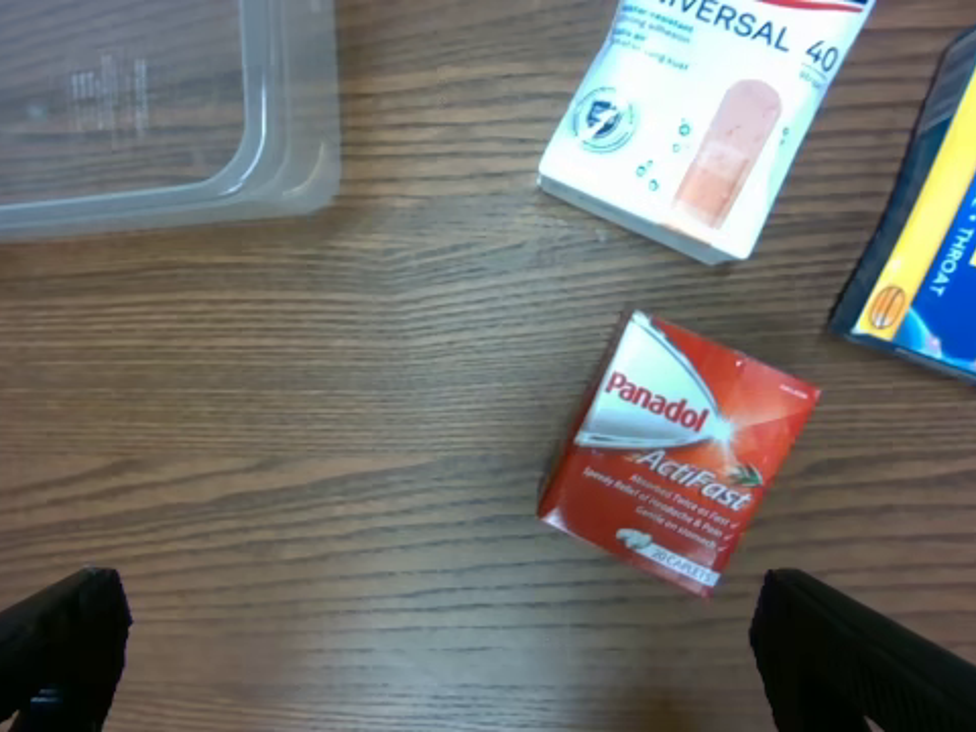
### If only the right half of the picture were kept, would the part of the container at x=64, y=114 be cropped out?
yes

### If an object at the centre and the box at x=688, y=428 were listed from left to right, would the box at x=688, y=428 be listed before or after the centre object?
after

